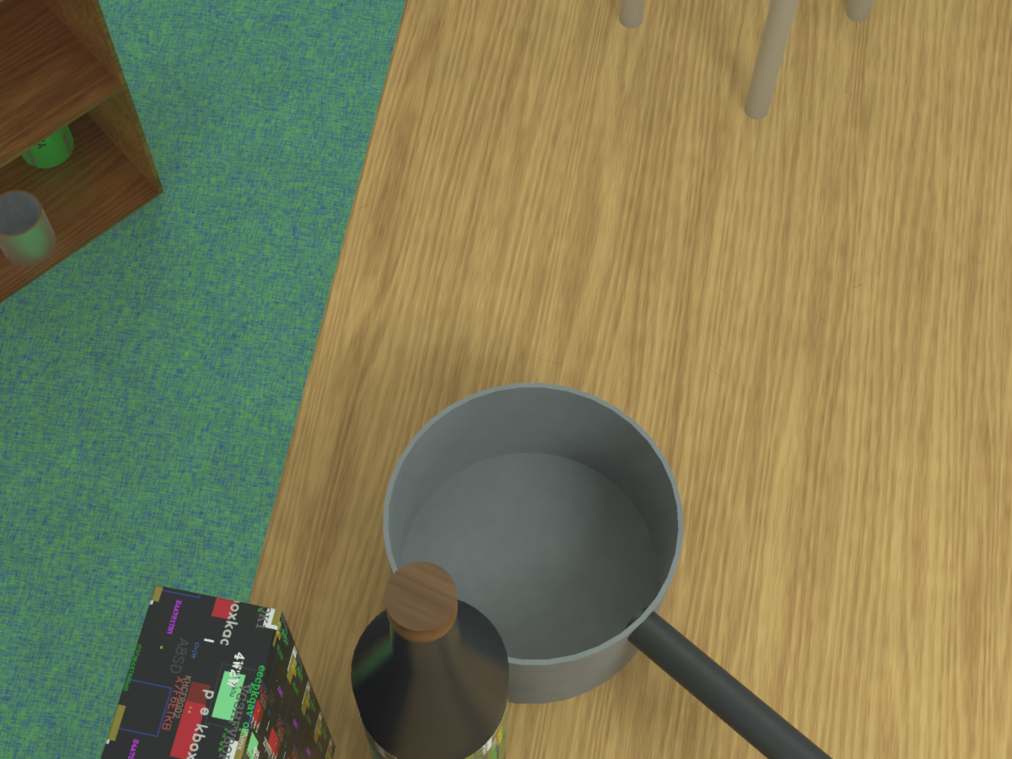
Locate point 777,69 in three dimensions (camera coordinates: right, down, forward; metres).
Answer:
(0.186, -0.212, 1.067)

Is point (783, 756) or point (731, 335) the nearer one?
point (783, 756)

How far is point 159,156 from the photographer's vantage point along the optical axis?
2183mm

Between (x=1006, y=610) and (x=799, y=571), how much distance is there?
0.13 metres

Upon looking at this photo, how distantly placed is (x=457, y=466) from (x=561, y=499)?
0.225ft

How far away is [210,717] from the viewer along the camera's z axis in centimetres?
65.6

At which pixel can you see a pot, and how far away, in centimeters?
[562, 546], 96.8 centimeters

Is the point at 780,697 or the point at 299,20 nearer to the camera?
the point at 780,697

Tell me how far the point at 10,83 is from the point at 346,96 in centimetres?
49.0

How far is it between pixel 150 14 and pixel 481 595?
1581mm

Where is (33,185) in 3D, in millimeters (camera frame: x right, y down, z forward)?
(-654, -269, 2153)

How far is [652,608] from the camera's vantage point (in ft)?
2.81

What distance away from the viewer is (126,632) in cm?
188.3

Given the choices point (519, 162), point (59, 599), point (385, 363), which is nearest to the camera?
point (385, 363)

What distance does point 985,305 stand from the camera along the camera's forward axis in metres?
1.05

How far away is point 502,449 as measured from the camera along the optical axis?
38.83 inches

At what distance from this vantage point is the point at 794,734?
810 millimetres

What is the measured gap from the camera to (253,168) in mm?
2176
